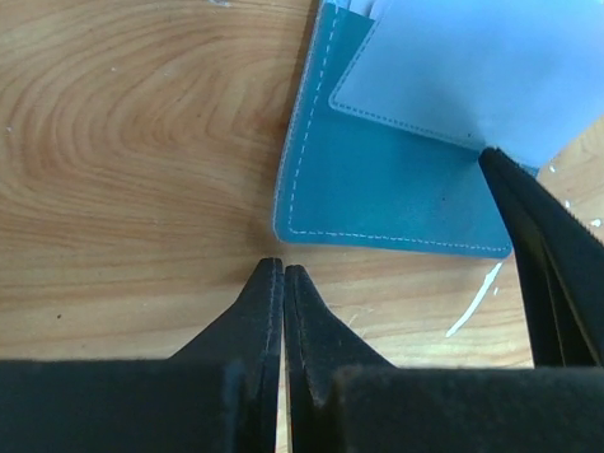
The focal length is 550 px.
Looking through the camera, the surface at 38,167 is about 0.111 m away.
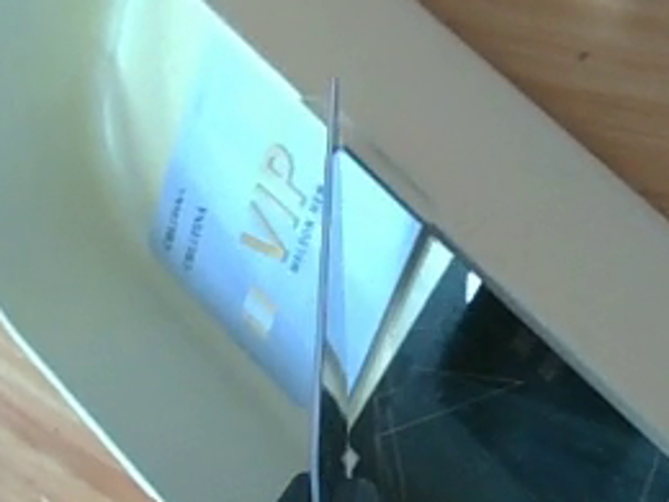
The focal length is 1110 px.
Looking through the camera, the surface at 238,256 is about 0.234 m away.
